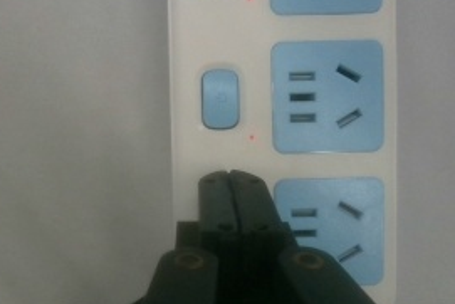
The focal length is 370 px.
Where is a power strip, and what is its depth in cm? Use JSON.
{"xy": [193, 155], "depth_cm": 11.4}
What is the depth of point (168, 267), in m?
0.069
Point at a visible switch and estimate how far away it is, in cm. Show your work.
Pixel: (219, 98)
Endpoints: (220, 69), (220, 128)
Size in the image = 128 - 69 = 59 px
True size ≈ 1.8 cm
Distance from the camera = focal length · true size / size in the image = 370 · 1.8 / 59 = 11.3 cm
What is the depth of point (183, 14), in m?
0.113
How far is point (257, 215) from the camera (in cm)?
8.0
